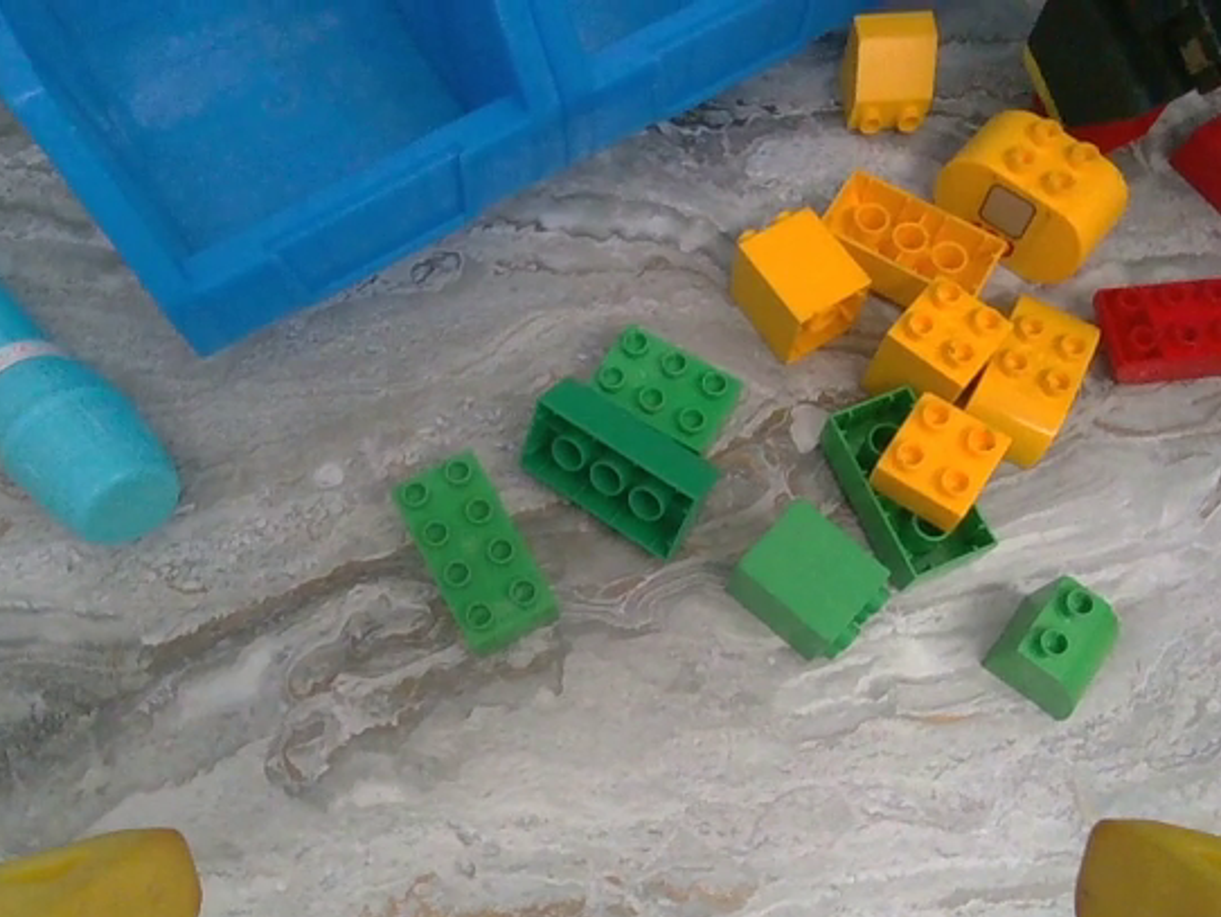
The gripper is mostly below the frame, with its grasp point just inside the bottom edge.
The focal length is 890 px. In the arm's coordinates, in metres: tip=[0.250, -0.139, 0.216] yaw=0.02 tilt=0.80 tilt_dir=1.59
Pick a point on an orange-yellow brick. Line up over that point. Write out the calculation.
Orange-yellow brick: pixel (940, 343)
Going straight down, the gripper lands at: (636, 867)
Gap right in the image ≈ 0.104 m
Gap up in the image ≈ 0.165 m
Image right, in the arm's axes = (cos(yaw), sin(yaw)) = (cos(0.02), sin(0.02)) = (1.000, 0.020)
Image up, in the arm's axes = (-sin(yaw), cos(yaw)) = (-0.020, 1.000)
Move = gap right × image right + gap up × image up = 0.104 × (1.000, 0.020) + 0.165 × (-0.020, 1.000) = (0.101, 0.167) m
Target = tip + move = (0.250, -0.139) + (0.101, 0.167) = (0.351, 0.028) m
Distance to move = √(0.101² + 0.167²) = 0.195 m
Lined up before the move (within 0.02 m)? 0.195 ≥ 0.02, so no
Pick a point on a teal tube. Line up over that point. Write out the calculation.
Teal tube: pixel (70, 438)
Going straight down, the gripper lands at: (636, 867)
Gap right in the image ≈ -0.179 m
Gap up in the image ≈ 0.129 m
Image right, in the arm's axes = (cos(yaw), sin(yaw)) = (cos(0.02), sin(0.02)) = (1.000, 0.020)
Image up, in the arm's axes = (-sin(yaw), cos(yaw)) = (-0.020, 1.000)
Move = gap right × image right + gap up × image up = -0.179 × (1.000, 0.020) + 0.129 × (-0.020, 1.000) = (-0.182, 0.125) m
Target = tip + move = (0.250, -0.139) + (-0.182, 0.125) = (0.068, -0.014) m
Distance to move = √((-0.182)² + 0.125²) = 0.221 m
Lined up before the move (within 0.02 m)? 0.221 ≥ 0.02, so no
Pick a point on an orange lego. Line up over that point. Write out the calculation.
Orange lego: pixel (796, 282)
Going straight down, the gripper lands at: (636, 867)
Gap right in the image ≈ 0.059 m
Gap up in the image ≈ 0.194 m
Image right, in the arm's axes = (cos(yaw), sin(yaw)) = (cos(0.02), sin(0.02)) = (1.000, 0.020)
Image up, in the arm's axes = (-sin(yaw), cos(yaw)) = (-0.020, 1.000)
Move = gap right × image right + gap up × image up = 0.059 × (1.000, 0.020) + 0.194 × (-0.020, 1.000) = (0.055, 0.195) m
Target = tip + move = (0.250, -0.139) + (0.055, 0.195) = (0.305, 0.056) m
Distance to move = √(0.055² + 0.195²) = 0.203 m
Lined up before the move (within 0.02 m)? 0.203 ≥ 0.02, so no
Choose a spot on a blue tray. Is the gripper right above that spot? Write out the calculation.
Blue tray: pixel (264, 152)
Going straight down, the gripper lands at: (636, 867)
Gap right in the image ≈ -0.151 m
Gap up in the image ≈ 0.278 m
Image right, in the arm's axes = (cos(yaw), sin(yaw)) = (cos(0.02), sin(0.02)) = (1.000, 0.020)
Image up, in the arm's axes = (-sin(yaw), cos(yaw)) = (-0.020, 1.000)
Move = gap right × image right + gap up × image up = -0.151 × (1.000, 0.020) + 0.278 × (-0.020, 1.000) = (-0.157, 0.275) m
Target = tip + move = (0.250, -0.139) + (-0.157, 0.275) = (0.093, 0.136) m
Distance to move = √((-0.157)² + 0.275²) = 0.317 m
Lined up (within 0.02 m)? 0.317 ≥ 0.02, so no
